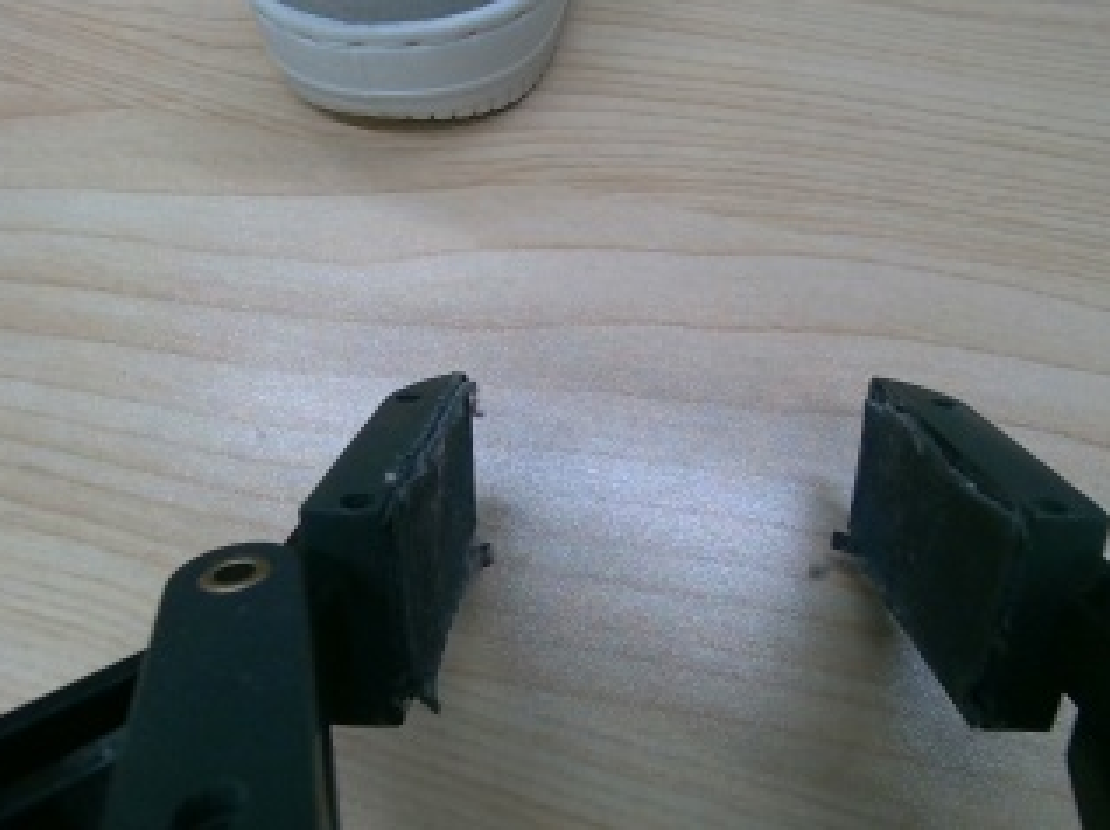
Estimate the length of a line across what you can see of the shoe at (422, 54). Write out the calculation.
Physical size ≈ 5.1 cm
Endpoints: (271, 54), (551, 54)
Apparent size = 551 - 271 = 280 px
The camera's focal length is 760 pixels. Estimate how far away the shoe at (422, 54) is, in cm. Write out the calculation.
Depth = focal length * physical size / apparent size = 760 * 5.1 / 280 = 13.8 cm
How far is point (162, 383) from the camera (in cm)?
11.9
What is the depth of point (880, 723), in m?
0.10
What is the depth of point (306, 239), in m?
0.13
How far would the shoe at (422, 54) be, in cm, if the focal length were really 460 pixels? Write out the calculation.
Depth = focal length * physical size / apparent size = 460 * 5.1 / 280 = 8.4 cm
